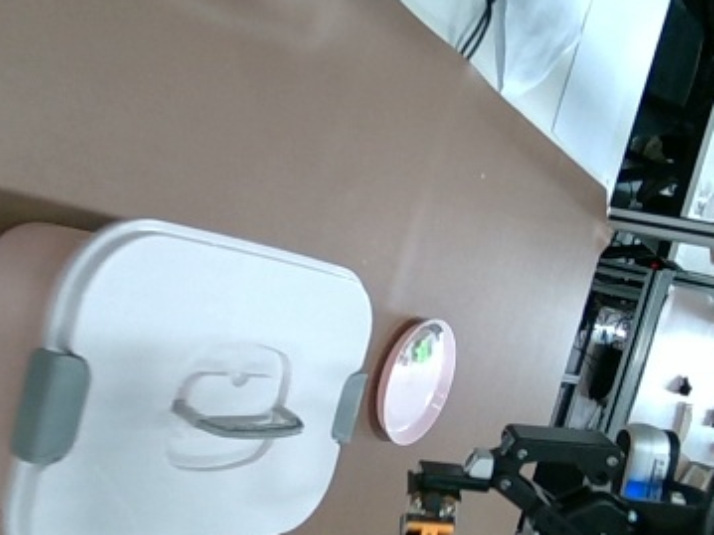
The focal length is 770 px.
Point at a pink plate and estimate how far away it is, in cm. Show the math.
Pixel: (418, 370)
Opposite edges: (401, 444), (429, 320)
Span in the image = sqrt((429 - 401)^2 + (444 - 320)^2) = 127 px
True span ≈ 18.2 cm
Distance from the camera = focal length * true span / span in the image = 770 * 18.2 / 127 = 110.3 cm
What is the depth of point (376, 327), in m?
0.992
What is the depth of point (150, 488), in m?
0.523
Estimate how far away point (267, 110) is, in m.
0.738
